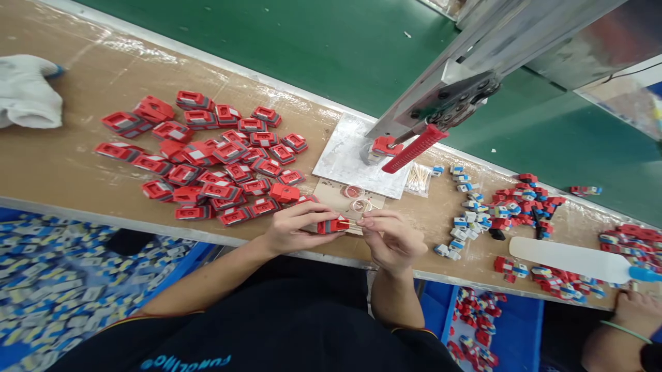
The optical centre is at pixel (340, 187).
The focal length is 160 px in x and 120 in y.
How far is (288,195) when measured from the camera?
27.5 centimetres

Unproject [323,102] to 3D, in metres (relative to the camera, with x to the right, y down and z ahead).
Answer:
(-0.037, -0.245, 0.353)

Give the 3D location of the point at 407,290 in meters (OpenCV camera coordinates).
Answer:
(0.105, 0.213, 0.252)

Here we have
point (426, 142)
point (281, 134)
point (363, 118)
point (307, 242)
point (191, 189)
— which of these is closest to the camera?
point (426, 142)

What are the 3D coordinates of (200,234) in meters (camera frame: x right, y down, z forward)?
(-0.234, 0.106, 0.271)

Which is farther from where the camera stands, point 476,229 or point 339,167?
point 476,229

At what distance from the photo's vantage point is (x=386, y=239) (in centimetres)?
21.1

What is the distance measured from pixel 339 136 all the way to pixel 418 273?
433 millimetres

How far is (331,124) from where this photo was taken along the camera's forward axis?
34.5 centimetres

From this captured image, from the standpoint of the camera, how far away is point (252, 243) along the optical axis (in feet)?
0.831

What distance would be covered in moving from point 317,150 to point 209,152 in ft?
0.590

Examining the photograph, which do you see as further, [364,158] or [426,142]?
[364,158]

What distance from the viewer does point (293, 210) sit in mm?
229

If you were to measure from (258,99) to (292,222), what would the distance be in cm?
32.5

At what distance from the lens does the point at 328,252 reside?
31.9 cm

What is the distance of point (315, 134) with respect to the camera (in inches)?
13.33

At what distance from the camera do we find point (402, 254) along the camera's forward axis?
19.6cm

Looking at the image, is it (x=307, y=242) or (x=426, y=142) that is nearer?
(x=426, y=142)

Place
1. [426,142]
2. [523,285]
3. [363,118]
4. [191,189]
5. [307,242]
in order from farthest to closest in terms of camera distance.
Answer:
[523,285], [363,118], [191,189], [307,242], [426,142]

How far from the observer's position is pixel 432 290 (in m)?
0.557

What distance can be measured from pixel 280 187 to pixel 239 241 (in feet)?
0.474

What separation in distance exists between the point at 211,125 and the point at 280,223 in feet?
0.859

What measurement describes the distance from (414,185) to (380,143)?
17.2 centimetres
